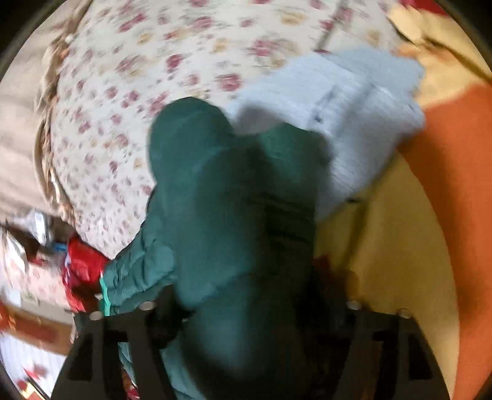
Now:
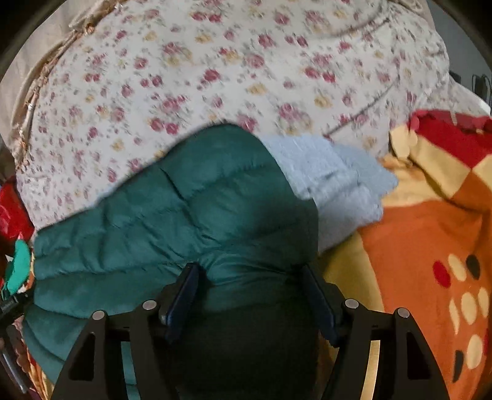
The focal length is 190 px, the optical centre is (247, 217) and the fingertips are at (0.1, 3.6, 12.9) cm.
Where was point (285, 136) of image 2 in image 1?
[273, 72]
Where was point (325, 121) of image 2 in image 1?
[307, 35]
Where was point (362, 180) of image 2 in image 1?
[375, 80]
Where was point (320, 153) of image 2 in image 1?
[315, 71]
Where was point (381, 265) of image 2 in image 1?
[439, 189]
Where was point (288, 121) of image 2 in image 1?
[268, 56]
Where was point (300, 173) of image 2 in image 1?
[299, 104]
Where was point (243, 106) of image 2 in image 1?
[215, 69]
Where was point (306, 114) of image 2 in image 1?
[283, 40]
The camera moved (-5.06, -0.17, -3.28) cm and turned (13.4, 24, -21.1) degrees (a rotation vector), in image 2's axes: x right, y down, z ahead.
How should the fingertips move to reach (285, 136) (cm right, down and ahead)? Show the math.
Same point in image 1: (273, 72)
Lens distortion: too large to triangulate
Estimated depth ≈ 24.1 cm
Right of the camera ≈ 5.2 cm
Down from the camera ≈ -11.2 cm
From the fingertips = (right, down, depth) − fingertips = (5.2, -11.2, 24.1) − (0.1, 3.6, 12.9) = (5.1, -14.8, 11.2) cm
Would closing now pinch that exact spot? no
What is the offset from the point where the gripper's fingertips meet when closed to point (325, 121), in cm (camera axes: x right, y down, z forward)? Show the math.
Same point in image 1: (307, 35)
Lens distortion: too large to triangulate
Estimated depth ≈ 23.4 cm
Right of the camera ≈ 11.4 cm
Down from the camera ≈ -14.1 cm
From the fingertips = (right, down, depth) − fingertips = (11.4, -14.1, 23.4) − (0.1, 3.6, 12.9) = (11.3, -17.7, 10.5) cm
Would closing now pinch that exact spot? no
